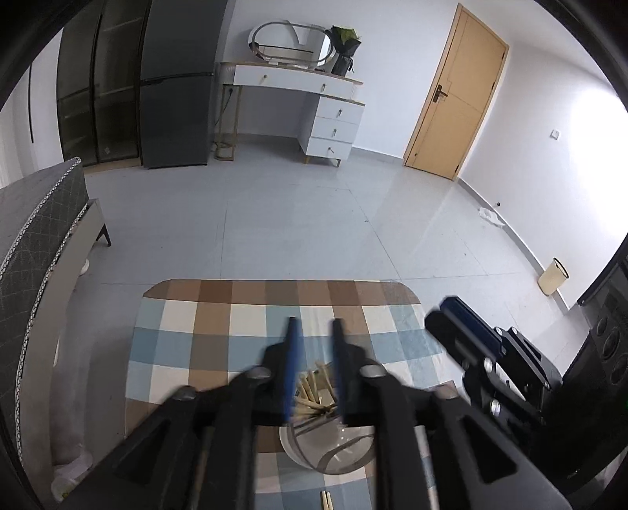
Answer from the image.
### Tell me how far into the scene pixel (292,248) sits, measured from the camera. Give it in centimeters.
About 107.9 centimeters

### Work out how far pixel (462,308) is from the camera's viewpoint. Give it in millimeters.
About 133 millimeters

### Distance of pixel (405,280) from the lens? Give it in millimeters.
About 1101 millimeters

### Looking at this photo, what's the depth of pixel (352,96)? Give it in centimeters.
About 135.1 centimeters

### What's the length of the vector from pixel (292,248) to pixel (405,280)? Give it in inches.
About 21.9 inches

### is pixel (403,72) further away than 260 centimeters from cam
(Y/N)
N

